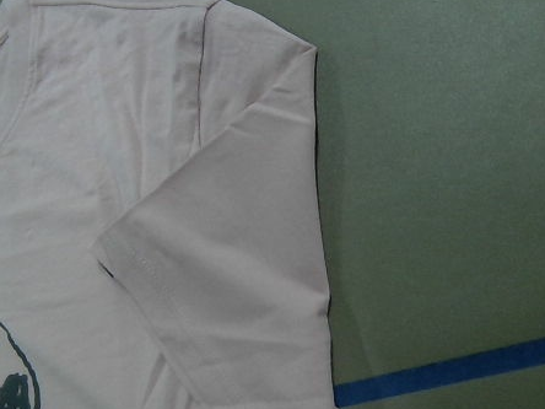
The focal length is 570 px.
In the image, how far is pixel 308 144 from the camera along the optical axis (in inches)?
10.71

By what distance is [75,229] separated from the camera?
311 millimetres

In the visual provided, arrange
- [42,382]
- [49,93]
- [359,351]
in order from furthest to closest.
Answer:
[49,93] > [42,382] > [359,351]

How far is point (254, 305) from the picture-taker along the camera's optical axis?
0.265 meters

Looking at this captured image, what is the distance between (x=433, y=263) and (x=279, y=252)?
0.229 ft

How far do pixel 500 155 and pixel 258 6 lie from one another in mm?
144

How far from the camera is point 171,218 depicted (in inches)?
11.37

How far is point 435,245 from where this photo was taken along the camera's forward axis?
0.819 ft

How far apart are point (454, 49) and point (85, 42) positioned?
0.684 feet

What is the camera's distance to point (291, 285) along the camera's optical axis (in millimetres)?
263

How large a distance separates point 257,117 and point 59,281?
0.141 meters

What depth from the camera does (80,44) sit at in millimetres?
335

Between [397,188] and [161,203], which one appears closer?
[397,188]

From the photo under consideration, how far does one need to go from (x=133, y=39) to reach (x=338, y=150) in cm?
14.0

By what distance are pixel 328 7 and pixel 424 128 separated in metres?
0.080

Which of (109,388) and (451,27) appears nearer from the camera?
(451,27)

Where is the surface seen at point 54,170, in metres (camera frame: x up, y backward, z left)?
(0.020, -0.324, 0.125)

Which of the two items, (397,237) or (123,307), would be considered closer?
(397,237)

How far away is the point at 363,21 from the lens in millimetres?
279

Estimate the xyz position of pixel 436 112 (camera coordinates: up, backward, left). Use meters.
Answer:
(0.042, -0.260, -0.074)

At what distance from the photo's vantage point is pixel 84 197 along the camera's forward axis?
313 mm

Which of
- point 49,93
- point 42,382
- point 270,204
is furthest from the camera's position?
point 49,93

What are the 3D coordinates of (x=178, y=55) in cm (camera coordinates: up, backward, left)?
(8.1, -30.9, 5.1)
